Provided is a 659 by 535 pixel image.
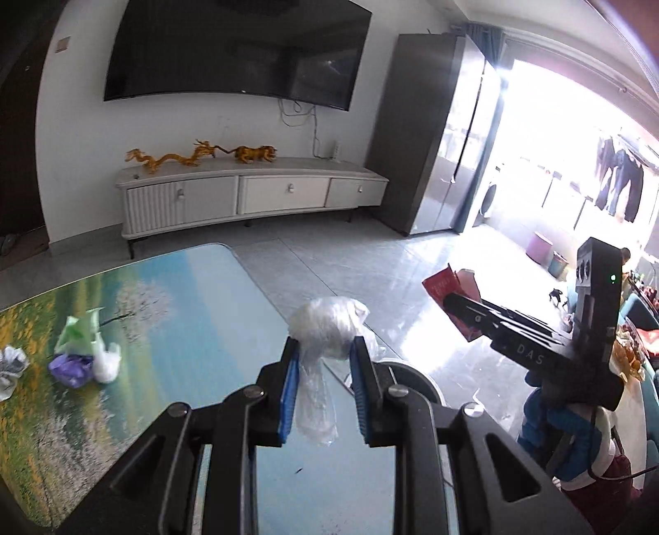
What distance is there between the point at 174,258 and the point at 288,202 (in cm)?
115.6

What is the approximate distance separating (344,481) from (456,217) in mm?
2613

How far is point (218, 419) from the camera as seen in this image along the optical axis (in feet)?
0.20

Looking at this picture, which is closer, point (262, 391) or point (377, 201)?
point (262, 391)

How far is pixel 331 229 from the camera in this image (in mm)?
1738

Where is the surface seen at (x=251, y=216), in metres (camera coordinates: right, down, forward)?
(-0.423, -0.345, 1.366)

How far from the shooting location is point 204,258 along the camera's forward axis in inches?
16.16

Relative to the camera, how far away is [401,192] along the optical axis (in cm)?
182.0

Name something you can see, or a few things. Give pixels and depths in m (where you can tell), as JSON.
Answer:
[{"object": "red carton", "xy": [443, 285], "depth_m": 0.211}, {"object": "crumpled clear plastic bag", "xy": [327, 329]}, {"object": "green wrapper", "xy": [80, 331]}, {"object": "purple wad", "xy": [70, 368]}, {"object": "small white bag", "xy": [107, 362]}, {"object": "grey-white crumple", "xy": [11, 366]}]

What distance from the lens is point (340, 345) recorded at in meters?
0.12

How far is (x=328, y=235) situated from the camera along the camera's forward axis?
1646 mm

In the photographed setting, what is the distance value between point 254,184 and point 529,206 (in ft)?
12.24

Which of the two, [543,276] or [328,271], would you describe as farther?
[543,276]

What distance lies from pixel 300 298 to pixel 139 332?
0.84 meters

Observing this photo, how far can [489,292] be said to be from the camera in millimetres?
1545

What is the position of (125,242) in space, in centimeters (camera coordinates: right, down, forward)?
(-113.7, -19.8, 109.6)

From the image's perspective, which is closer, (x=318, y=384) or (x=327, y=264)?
(x=318, y=384)

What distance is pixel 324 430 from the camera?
0.11m
